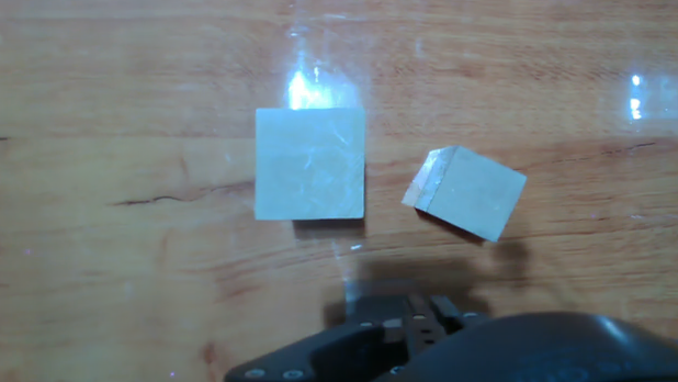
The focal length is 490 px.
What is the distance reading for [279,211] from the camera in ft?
0.85

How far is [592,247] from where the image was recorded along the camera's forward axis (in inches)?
17.35

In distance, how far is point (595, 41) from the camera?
43.6 cm

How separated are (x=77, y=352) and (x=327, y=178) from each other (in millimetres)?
325

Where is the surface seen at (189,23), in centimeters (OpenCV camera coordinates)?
(-12.9, -14.5, 43.2)

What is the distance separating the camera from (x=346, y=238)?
0.44 metres

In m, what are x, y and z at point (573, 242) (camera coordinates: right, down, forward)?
(0.208, 0.045, 0.441)

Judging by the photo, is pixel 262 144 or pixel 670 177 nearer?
pixel 262 144

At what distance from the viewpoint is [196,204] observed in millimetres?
438

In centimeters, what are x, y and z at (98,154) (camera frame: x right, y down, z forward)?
(-20.9, -3.2, 43.6)

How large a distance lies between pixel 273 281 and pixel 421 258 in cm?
13.3

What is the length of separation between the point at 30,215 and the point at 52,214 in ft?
0.06

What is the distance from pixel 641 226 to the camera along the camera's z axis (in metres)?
0.44

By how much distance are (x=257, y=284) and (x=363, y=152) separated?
0.740 ft

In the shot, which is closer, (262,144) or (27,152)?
(262,144)

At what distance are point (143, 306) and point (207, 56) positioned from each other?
226 millimetres

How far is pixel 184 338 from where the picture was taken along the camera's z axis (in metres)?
0.44

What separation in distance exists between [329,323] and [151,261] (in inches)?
6.52

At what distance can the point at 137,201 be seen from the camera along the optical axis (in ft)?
1.43

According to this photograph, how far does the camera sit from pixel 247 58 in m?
0.43

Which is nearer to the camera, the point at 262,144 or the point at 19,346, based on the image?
the point at 262,144
